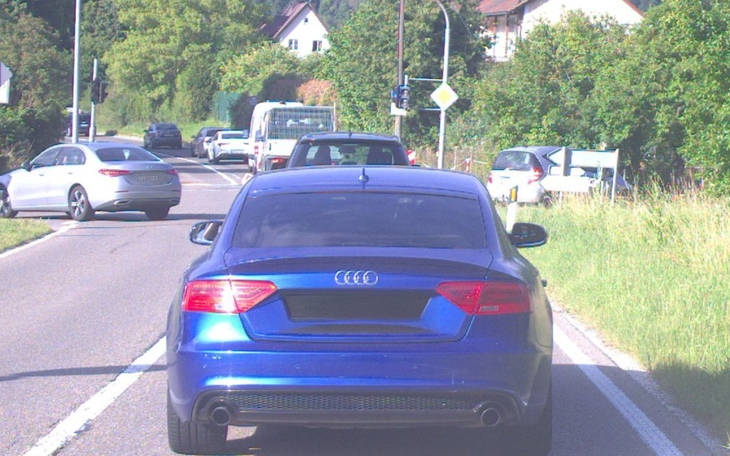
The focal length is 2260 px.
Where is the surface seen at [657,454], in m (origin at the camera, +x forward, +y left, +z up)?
(11.02, -1.43, -1.10)

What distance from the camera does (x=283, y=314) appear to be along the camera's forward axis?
32.1ft

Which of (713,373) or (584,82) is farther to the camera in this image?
(584,82)

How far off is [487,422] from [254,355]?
1.06 metres

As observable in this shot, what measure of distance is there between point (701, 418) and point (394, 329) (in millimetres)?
3435

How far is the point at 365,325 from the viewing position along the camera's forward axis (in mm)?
9870

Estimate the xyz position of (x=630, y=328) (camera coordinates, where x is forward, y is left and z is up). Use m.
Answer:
(17.61, -2.08, -0.78)

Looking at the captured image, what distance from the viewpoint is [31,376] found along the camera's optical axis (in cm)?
1431

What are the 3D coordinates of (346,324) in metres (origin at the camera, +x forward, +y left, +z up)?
(9.64, 0.08, -0.41)

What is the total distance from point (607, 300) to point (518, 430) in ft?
32.9

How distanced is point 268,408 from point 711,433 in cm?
328

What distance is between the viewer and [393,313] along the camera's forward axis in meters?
9.79

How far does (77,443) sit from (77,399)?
191cm

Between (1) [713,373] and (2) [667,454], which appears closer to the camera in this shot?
(2) [667,454]

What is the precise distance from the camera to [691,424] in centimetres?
1225

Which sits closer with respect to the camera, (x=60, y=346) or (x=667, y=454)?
(x=667, y=454)

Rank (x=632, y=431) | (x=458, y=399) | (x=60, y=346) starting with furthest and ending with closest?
1. (x=60, y=346)
2. (x=632, y=431)
3. (x=458, y=399)

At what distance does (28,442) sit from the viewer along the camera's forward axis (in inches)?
448

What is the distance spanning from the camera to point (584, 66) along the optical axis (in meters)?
68.7

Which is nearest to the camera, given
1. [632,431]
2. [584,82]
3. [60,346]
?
[632,431]

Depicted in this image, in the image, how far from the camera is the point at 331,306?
978 centimetres

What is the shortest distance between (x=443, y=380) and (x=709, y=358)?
19.0ft

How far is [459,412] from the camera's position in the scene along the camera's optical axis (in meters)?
9.66
